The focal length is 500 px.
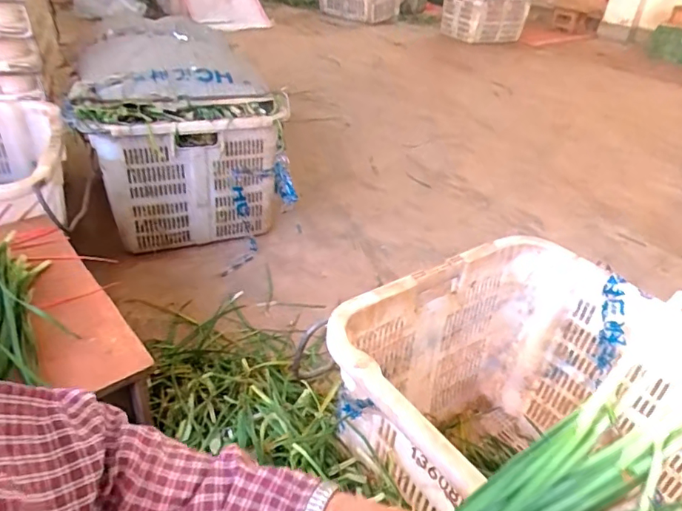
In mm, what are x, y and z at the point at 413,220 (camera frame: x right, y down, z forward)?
(226, -108, 1545)

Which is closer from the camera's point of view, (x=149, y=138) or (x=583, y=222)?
(x=149, y=138)

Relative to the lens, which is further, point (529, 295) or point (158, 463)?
point (529, 295)

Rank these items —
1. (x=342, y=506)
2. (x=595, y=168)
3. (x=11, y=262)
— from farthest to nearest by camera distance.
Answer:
(x=595, y=168) > (x=11, y=262) > (x=342, y=506)

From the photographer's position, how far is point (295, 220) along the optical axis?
1448 mm

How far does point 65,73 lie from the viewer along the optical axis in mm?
1453

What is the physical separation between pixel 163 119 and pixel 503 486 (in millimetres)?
1048

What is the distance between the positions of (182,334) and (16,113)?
599 millimetres

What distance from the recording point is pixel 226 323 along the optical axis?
112.5 centimetres

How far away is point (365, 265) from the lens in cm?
134.9

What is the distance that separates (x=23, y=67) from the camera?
3.675 ft

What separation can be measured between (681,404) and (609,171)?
1413 millimetres

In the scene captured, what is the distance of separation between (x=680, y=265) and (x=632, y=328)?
0.92 metres

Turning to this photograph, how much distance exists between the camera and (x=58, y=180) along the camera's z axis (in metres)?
1.04

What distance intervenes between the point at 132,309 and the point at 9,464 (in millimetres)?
902

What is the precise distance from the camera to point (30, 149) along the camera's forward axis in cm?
116.8

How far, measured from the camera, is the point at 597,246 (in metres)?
1.51

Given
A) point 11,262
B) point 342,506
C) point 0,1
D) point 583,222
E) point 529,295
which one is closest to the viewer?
point 342,506

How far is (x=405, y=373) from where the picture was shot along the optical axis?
0.81 meters

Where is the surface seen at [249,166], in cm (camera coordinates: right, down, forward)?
(-23.3, -22.5, 127.2)

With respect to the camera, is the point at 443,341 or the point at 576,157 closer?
the point at 443,341

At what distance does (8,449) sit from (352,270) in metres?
1.08

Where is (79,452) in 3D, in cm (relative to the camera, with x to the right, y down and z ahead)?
(-16.8, 12.7, 32.3)
